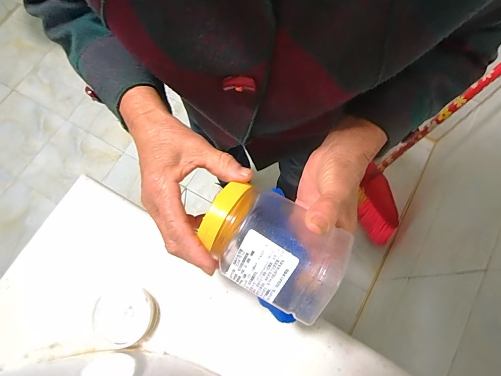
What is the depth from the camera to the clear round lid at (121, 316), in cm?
33.1
